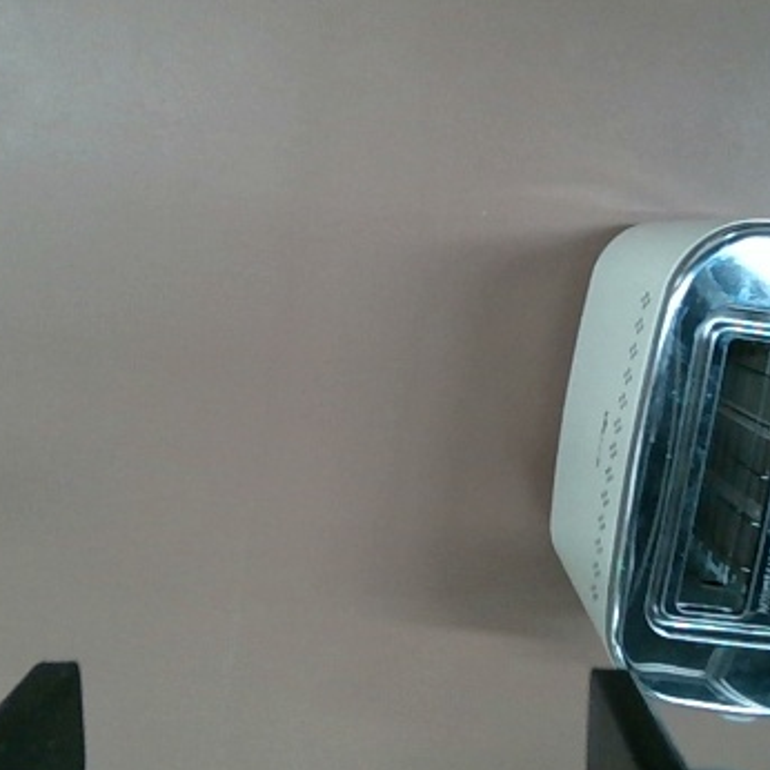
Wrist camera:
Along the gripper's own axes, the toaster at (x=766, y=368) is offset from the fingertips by 19.5 cm to the right, 3.1 cm up and 26.5 cm forward.
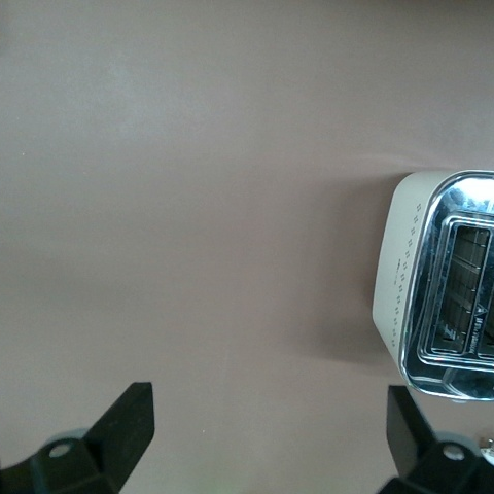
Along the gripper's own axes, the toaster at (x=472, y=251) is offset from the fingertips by 20.0 cm to the right, 2.6 cm up and 26.8 cm forward.
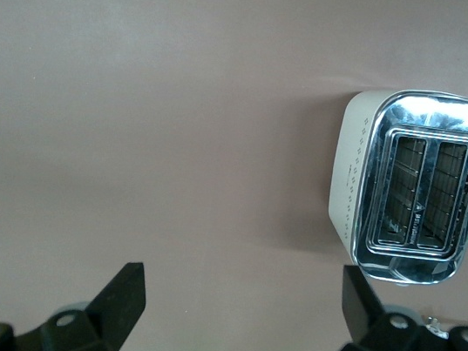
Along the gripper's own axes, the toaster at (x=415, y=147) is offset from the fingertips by 19.6 cm to the right, 3.2 cm up and 25.9 cm forward.
